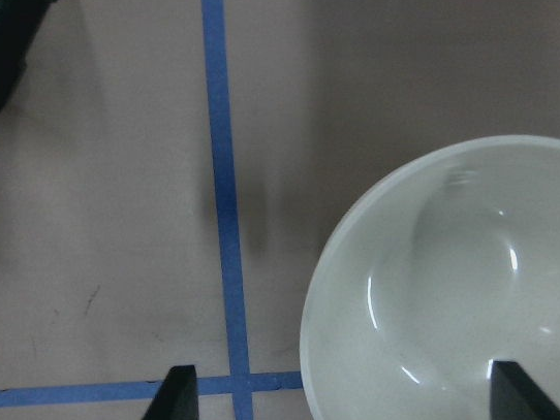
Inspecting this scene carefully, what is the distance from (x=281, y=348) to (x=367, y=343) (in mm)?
42

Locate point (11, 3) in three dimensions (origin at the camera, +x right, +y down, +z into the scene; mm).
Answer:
(-106, -82, 193)

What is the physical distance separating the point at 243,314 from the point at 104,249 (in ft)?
0.232

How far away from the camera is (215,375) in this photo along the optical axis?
0.780 feet

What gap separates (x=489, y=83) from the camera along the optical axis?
0.211 m

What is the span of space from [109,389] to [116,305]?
0.044 meters

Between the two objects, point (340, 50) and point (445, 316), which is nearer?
point (340, 50)

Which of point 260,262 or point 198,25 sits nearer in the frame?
point 198,25

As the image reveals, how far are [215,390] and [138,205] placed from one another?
0.098 metres

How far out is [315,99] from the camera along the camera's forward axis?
212 mm

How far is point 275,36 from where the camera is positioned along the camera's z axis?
8.12 inches

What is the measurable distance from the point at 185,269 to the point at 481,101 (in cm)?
15.7

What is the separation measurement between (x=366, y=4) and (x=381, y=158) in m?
0.067

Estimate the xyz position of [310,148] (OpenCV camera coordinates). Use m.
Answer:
(0.014, -0.028, 0.216)

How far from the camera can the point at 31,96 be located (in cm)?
21.0

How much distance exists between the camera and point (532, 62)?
0.210 metres

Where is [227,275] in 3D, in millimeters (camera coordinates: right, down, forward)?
(-24, 31, 227)

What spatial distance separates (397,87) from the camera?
0.211 m

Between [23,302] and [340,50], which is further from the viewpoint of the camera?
[23,302]

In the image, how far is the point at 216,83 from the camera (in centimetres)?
21.0

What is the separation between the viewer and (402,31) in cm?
20.7
